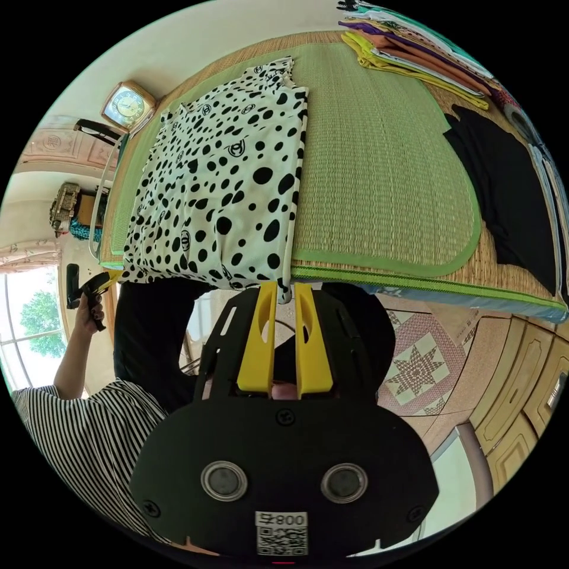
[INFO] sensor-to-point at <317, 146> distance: 17.0 cm
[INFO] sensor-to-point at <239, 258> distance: 20.0 cm
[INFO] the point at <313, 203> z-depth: 17.7 cm
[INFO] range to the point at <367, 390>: 5.5 cm
